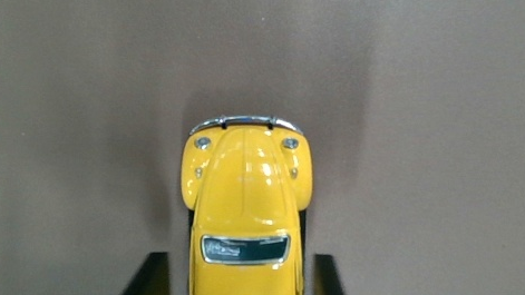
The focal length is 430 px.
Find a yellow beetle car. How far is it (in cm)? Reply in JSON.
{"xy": [245, 167], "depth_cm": 14.5}
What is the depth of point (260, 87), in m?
0.166
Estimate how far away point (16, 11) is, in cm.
15.7
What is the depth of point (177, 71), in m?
0.163
